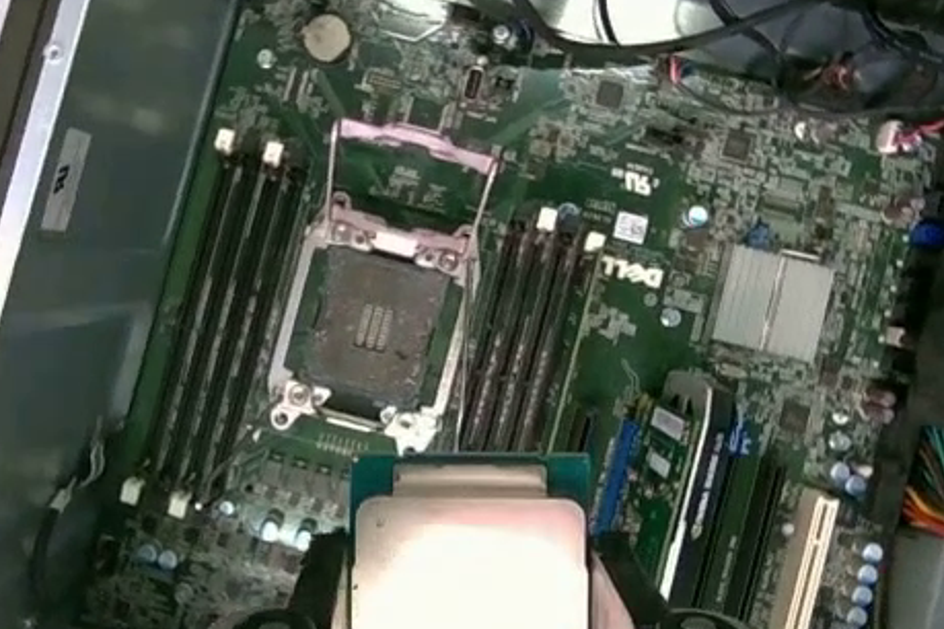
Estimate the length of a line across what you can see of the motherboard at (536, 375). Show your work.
Real span ≈ 30.9 cm
Edges: (164, 286), (872, 456)
Apparent span = √((872 − 164)² + (456 − 286)²) = 728 px
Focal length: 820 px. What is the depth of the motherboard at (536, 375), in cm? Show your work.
Depth = focal length × real span / apparent span = 820 × 30.9 / 728 = 34.8 cm
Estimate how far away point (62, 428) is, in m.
0.292
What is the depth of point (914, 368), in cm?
32.0
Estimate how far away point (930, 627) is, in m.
0.314
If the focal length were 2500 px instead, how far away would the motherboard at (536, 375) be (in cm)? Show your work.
Depth = focal length × real span / apparent span = 2500 × 30.9 / 728 = 106.1 cm
